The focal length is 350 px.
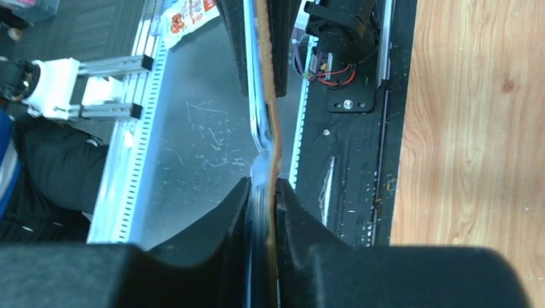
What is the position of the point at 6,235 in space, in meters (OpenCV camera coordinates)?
(-0.678, 0.207, 0.893)

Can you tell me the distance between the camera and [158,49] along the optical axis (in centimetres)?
75.0

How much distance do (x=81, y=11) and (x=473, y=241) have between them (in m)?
3.17

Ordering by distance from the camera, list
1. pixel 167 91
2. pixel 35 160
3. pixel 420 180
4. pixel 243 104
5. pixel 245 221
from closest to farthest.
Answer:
pixel 245 221 → pixel 420 180 → pixel 243 104 → pixel 167 91 → pixel 35 160

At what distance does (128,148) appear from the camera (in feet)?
2.40

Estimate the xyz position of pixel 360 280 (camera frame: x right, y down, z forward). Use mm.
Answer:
(8, 12, 32)

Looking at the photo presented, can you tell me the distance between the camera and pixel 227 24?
140 mm

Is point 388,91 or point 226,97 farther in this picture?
point 226,97

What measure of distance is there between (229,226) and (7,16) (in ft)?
13.56

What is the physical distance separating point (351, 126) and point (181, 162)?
325mm

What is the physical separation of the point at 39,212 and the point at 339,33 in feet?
2.95

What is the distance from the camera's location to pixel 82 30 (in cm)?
264.9

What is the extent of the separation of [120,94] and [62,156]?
227 millimetres

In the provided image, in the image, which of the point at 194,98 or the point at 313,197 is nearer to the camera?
the point at 313,197

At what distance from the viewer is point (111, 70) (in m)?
0.79

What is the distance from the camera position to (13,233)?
0.90 m

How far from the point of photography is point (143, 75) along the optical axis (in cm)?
75.5

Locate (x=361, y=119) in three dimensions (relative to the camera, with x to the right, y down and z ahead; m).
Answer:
(0.126, -0.048, 0.483)

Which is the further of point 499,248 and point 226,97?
point 226,97

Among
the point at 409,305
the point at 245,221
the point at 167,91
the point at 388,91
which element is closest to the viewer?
the point at 409,305

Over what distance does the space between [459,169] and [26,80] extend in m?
0.93

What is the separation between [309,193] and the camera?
0.50m

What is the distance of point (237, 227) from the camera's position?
0.10 meters
